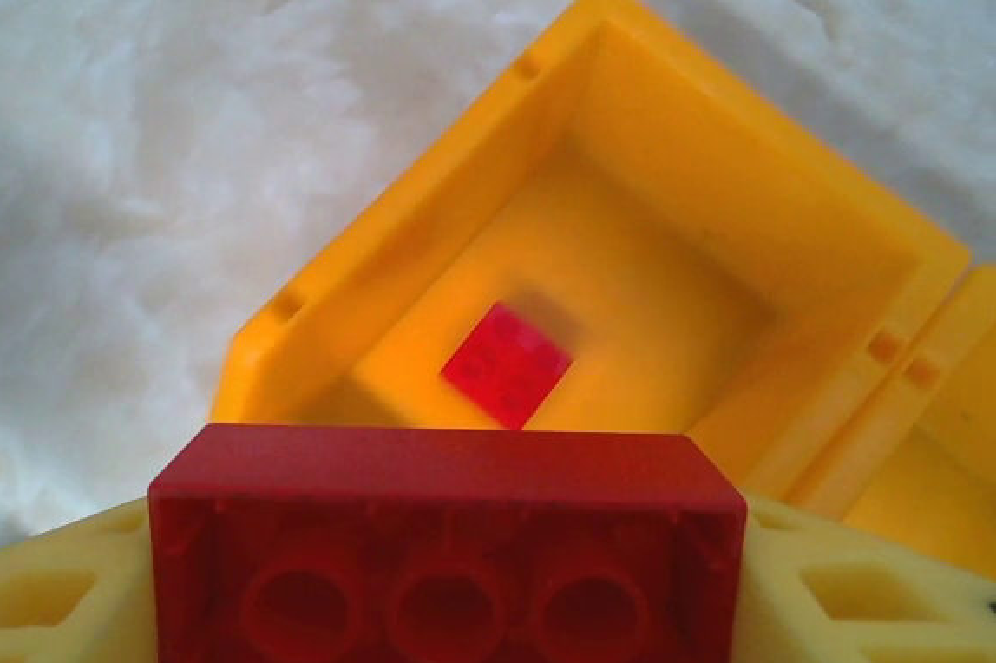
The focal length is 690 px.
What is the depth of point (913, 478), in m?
0.225
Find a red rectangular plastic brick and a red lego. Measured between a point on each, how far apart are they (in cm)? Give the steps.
Red rectangular plastic brick: pixel (327, 554), depth ≈ 6.9 cm
Red lego: pixel (507, 367), depth ≈ 21.9 cm
Offset across the image ≈ 3.3 cm
Depth offset = 21.9 - 6.9 = 15.0 cm
Distance = √(offset across the image² + depth offset²) = √(3.3² + 15.0²) = 15.4 cm
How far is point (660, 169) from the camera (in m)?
0.224
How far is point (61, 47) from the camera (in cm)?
27.9
